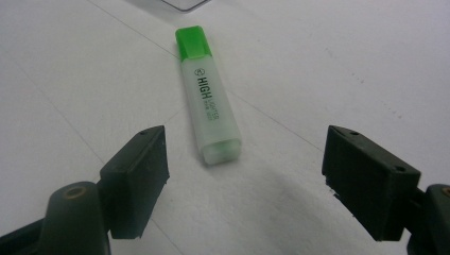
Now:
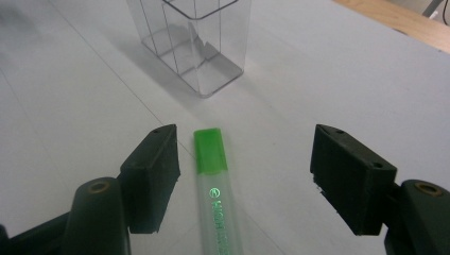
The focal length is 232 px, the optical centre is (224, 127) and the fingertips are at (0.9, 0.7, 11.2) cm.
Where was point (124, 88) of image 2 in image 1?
[101, 13]
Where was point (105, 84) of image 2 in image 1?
[81, 11]
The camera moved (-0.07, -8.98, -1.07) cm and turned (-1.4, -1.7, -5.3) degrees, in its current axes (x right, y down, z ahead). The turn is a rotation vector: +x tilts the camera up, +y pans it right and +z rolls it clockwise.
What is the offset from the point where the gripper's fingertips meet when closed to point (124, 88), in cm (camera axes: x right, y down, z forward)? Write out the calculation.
Same point in image 1: (101, 13)
Lens distortion: small
With the camera's turn undone = (101, 13) rotated by (1.4, 1.7, 5.3) degrees = (119, -3)
Disparity in y = -3 - 88 = -91 px
Pixels from centre = -3 - 127 = -130 px
Depth = (focal length * move down - pixels from centre * move ahead) / disparity = (232 * (-8.98) - (-130) * (-1.07)) / (-91) = (-2083.36 - 139.1) / (-91) = -2222.46 / (-91) = 24.4 cm
Right of the camera = (x - centre x) * depth / focal length = (124 - 224) * 24.4 / 232 = -10.5 cm
Down from the camera = (y - centre y) * depth / focal length = (88 - 127) * 24.4 / 232 = -4.1 cm
Offset = (right, down, depth) - fingertips = (-10.5, -4.1, 24.4) - (0.9, 0.7, 11.2) = (-11.4, -4.8, 13.2) cm
If I closed now, would that point be between the fingertips? no
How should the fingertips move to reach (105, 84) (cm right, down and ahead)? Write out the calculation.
Same point in image 1: (81, 11)
Lens distortion: small
With the camera's turn undone = (81, 11) rotated by (1.4, 1.7, 5.3) degrees = (100, -7)
Disparity in y = -7 - 84 = -91 px
Pixels from centre = -7 - 127 = -134 px
Depth = (focal length * move down - pixels from centre * move ahead) / disparity = (232 * (-8.98) - (-134) * (-1.07)) / (-91) = (-2083.36 - 143.38) / (-91) = -2226.74 / (-91) = 24.5 cm
Right of the camera = (x - centre x) * depth / focal length = (105 - 224) * 24.5 / 232 = -12.6 cm
Down from the camera = (y - centre y) * depth / focal length = (84 - 127) * 24.5 / 232 = -4.5 cm
Offset = (right, down, depth) - fingertips = (-12.6, -4.5, 24.5) - (0.9, 0.7, 11.2) = (-13.5, -5.2, 13.3) cm
If I closed now, would that point be between the fingertips? no
